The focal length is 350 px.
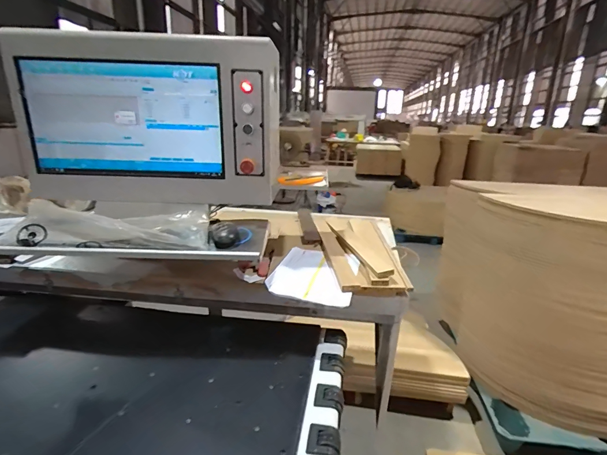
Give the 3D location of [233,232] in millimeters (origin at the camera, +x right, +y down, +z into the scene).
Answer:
(-166, 12, 860)

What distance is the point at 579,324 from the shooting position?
59.05 inches

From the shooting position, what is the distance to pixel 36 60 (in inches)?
32.32

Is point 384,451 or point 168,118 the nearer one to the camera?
point 168,118

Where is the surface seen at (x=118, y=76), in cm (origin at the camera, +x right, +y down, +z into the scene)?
(-43.2, -35.3, 85.2)

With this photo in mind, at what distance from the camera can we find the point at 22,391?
71.4 centimetres

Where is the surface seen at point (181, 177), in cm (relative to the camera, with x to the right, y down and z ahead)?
(-31.3, -12.9, 93.3)

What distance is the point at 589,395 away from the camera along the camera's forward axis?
1.427 m

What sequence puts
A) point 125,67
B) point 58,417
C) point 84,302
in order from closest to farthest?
point 58,417, point 125,67, point 84,302

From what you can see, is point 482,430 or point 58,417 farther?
point 482,430

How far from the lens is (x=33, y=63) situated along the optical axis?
2.722 ft

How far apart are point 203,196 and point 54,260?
440mm

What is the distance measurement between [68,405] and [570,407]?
5.929 feet

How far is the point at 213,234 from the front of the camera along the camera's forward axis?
85.5cm

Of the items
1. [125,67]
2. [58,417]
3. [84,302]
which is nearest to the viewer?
[58,417]

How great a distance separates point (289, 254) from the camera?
102.2cm

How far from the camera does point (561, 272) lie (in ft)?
5.110

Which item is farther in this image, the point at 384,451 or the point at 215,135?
the point at 384,451

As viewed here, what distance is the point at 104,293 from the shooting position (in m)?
0.971

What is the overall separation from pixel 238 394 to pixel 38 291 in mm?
689

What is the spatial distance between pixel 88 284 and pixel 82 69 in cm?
53.5

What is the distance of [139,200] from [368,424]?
1437 millimetres

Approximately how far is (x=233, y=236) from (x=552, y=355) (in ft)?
5.141
